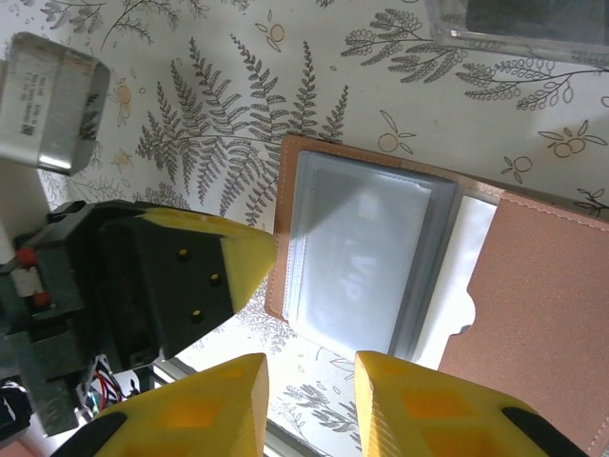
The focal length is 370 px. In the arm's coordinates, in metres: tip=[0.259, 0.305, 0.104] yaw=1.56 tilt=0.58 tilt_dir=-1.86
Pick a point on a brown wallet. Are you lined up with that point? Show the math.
Brown wallet: pixel (536, 343)
Spot straight below the gripper: (408, 267)
Error right in the picture ≈ 0.049 m
Error up in the picture ≈ -0.020 m
Picture right, in the arm's axes = (cos(yaw), sin(yaw)) = (cos(1.56), sin(1.56)) = (0.011, 1.000)
Picture up, in the arm's axes = (-sin(yaw), cos(yaw)) = (-1.000, 0.011)
Move = error right × picture right + error up × picture up = 0.049 × (0.011, 1.000) + (-0.020) × (-1.000, 0.011) = (0.021, 0.049) m
Target = tip + move = (0.259, 0.305) + (0.021, 0.049) = (0.280, 0.354) m
Distance to move = √(0.021² + 0.049²) = 0.053 m
Lined up (within 0.02 m)? 0.053 ≥ 0.02, so no
